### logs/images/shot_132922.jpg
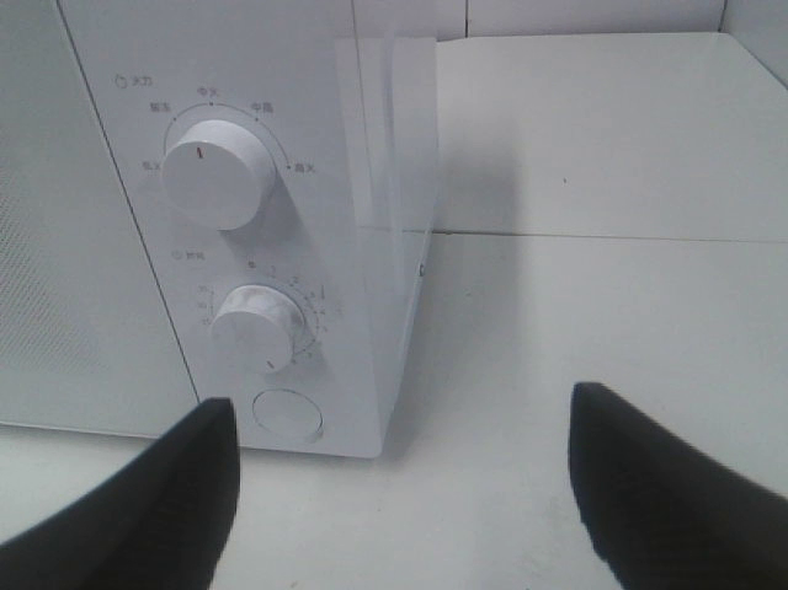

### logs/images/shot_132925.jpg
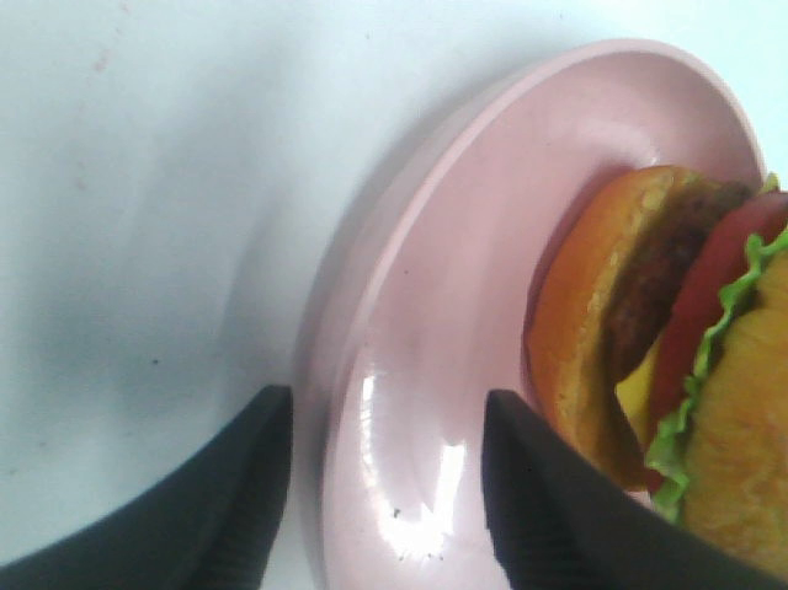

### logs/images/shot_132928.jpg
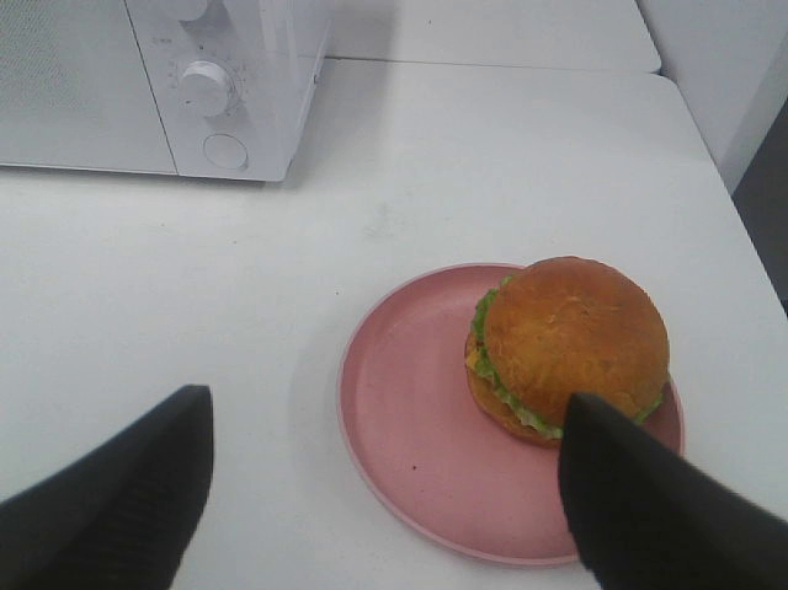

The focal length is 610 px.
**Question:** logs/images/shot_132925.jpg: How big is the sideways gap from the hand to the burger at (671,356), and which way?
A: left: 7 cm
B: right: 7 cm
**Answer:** B

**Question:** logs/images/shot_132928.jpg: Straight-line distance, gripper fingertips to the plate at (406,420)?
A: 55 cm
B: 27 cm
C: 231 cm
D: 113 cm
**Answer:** B

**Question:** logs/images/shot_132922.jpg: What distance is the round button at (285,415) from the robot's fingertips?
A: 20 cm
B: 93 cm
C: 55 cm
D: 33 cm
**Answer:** A

